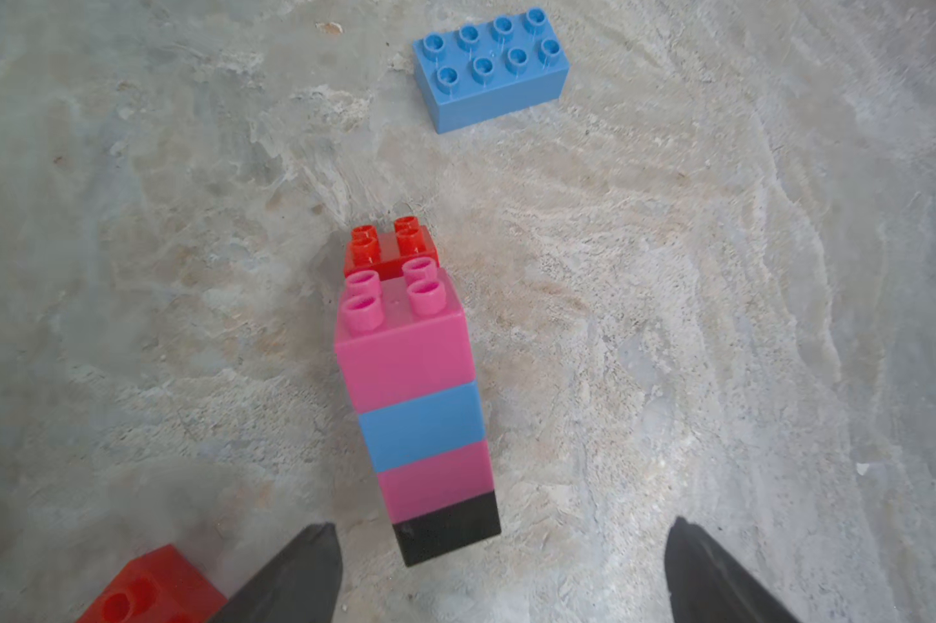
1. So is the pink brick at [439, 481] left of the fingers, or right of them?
left
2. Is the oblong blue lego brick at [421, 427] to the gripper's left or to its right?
left
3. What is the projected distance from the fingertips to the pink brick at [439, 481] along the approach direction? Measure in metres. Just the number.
0.023
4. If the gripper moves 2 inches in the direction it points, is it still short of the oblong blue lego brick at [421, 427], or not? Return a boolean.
false
